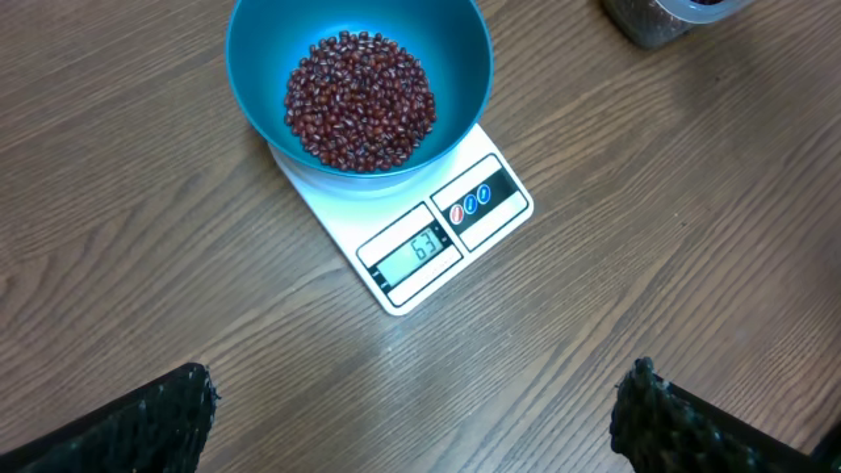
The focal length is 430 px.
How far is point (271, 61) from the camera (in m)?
0.299
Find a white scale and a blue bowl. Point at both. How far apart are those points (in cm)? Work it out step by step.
White scale: pixel (413, 224), depth: about 33.1 cm
Blue bowl: pixel (436, 26), depth: about 31.5 cm
Gap across the image: about 14.7 cm
Depth gap = 33.1 - 31.5 = 1.6 cm
Straight-line distance = sqrt(gap across the image^2 + depth gap^2) = sqrt(14.7^2 + 1.6^2) = 14.8 cm
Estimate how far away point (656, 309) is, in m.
0.368
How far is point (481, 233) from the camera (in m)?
0.343
